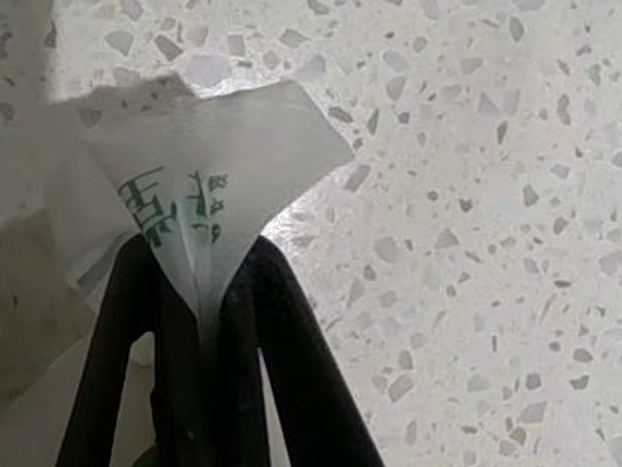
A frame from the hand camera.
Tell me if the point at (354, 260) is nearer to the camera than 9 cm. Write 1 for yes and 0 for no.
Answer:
0
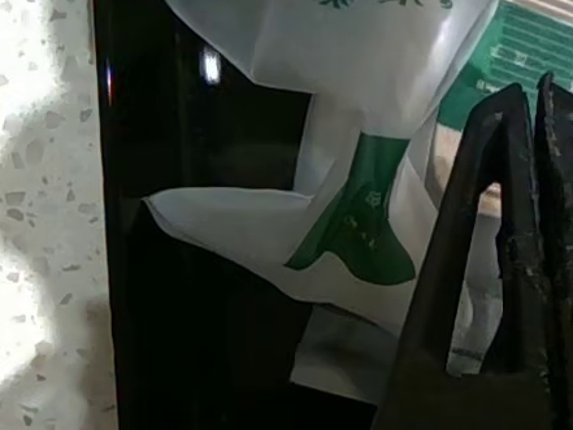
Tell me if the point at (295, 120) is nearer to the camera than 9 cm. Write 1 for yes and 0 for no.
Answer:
0
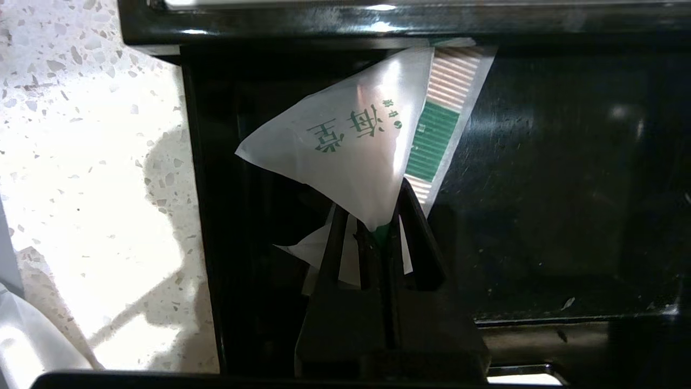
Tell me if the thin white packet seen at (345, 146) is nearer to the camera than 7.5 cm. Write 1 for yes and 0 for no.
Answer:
0
